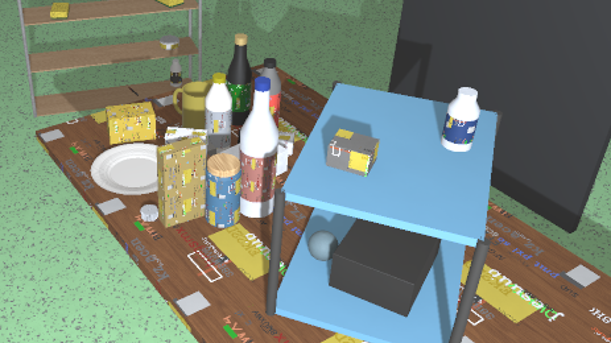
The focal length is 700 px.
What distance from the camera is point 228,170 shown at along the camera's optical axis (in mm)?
1337

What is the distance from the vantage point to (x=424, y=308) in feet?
4.18

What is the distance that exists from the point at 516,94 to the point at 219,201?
1.43 metres

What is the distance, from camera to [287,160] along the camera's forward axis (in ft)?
5.19

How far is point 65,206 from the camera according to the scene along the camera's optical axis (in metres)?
2.35

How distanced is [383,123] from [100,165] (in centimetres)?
64.7

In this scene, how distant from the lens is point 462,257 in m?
1.39

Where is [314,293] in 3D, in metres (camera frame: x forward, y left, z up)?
(1.274, -0.014, -0.216)

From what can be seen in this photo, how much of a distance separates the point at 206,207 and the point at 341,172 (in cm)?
36.4

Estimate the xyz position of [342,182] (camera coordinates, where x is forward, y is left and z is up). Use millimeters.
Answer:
(1127, -56, -17)

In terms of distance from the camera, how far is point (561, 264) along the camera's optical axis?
4.693 feet

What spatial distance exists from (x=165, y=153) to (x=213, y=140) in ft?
1.03

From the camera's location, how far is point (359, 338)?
47.94 inches

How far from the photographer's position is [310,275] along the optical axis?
1.31m

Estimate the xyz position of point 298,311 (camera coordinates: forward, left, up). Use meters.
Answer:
(1.234, 0.014, -0.242)

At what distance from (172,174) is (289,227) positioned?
26.8 cm

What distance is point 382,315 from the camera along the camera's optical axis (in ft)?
4.10

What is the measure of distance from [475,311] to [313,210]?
364 mm
